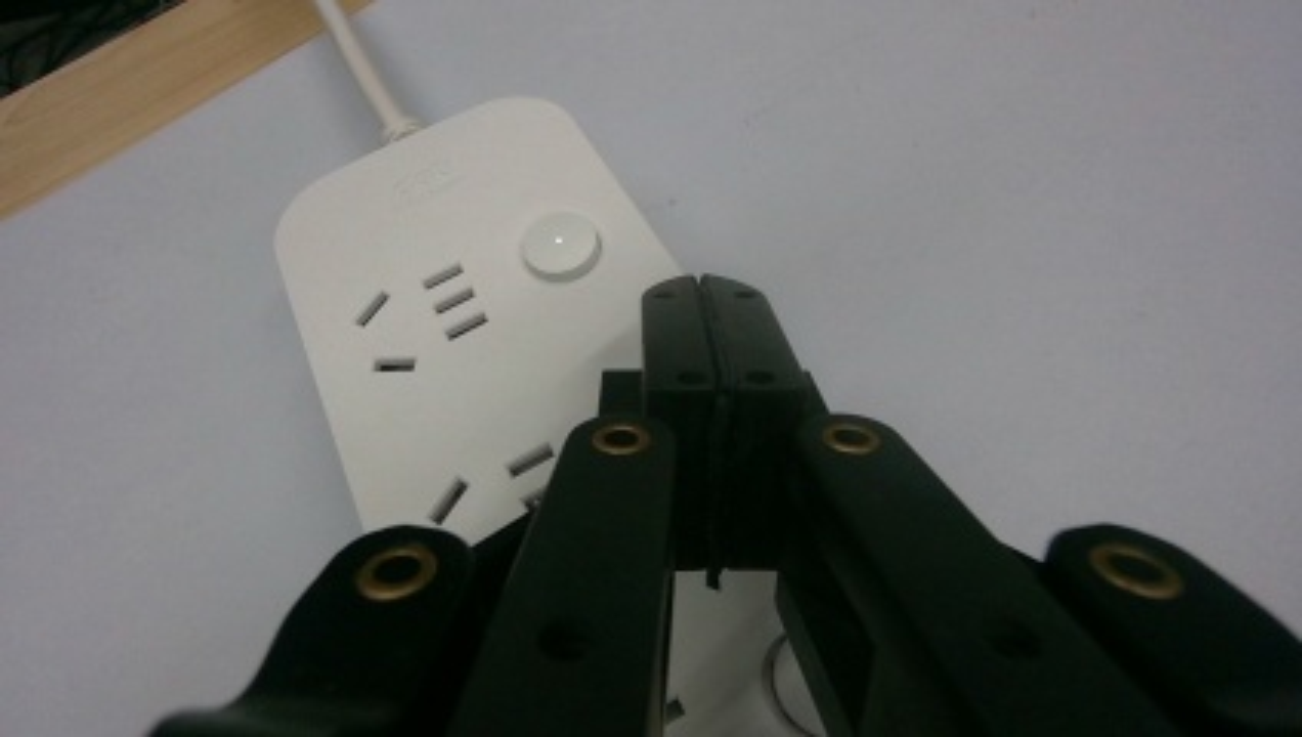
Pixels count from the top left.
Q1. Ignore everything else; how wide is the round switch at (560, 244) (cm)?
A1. Approx. 1.4 cm.

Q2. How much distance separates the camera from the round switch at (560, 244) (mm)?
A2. Approx. 123 mm.

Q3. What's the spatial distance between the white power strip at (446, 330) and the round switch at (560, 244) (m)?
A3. Approx. 0.026 m.

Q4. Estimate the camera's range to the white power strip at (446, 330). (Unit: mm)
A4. Approx. 119 mm.

